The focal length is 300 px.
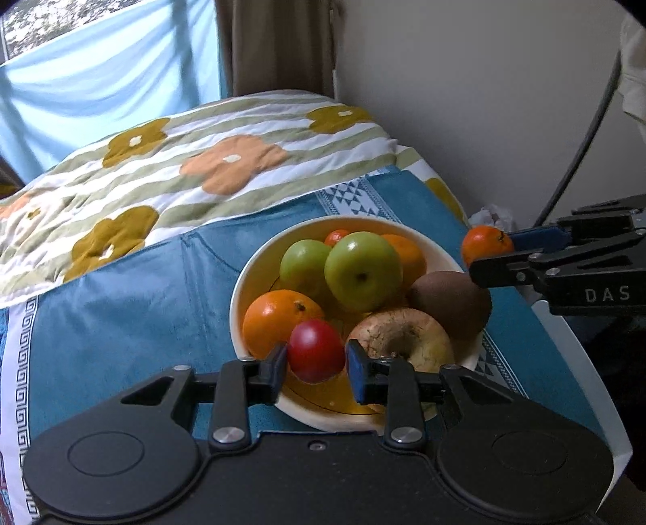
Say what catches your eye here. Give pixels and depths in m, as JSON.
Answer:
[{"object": "floral quilt", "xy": [226, 161], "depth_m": 0.750}, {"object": "kiwi", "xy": [454, 301], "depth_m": 0.196}, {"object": "small red fruit", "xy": [315, 349], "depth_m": 0.140}, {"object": "mandarin", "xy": [484, 242], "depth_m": 0.162}, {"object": "cream bowl", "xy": [258, 266], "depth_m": 0.255}, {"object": "blue cloth", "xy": [120, 315], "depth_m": 0.254}]

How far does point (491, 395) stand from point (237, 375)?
0.083 meters

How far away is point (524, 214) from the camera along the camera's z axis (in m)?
0.681

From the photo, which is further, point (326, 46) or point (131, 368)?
point (326, 46)

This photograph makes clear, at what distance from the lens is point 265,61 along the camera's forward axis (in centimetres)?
108.9

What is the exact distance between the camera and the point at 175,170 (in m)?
0.731

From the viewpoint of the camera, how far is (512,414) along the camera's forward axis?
0.201 ft

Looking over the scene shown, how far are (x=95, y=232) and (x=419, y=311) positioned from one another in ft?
2.500

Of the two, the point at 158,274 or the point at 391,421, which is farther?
the point at 158,274

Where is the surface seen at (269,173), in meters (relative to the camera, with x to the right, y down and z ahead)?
(-0.124, -0.268, 0.724)

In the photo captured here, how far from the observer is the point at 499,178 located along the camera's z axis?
714 mm

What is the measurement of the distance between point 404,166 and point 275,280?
0.585 m

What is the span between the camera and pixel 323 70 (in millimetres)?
1177

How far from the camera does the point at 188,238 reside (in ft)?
1.044

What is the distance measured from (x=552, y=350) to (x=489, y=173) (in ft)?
2.277

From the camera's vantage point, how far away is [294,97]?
41.76 inches

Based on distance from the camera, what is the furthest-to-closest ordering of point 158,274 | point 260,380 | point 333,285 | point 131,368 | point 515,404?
point 158,274 → point 131,368 → point 333,285 → point 260,380 → point 515,404

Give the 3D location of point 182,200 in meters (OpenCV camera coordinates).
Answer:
(-0.324, -0.189, 0.652)
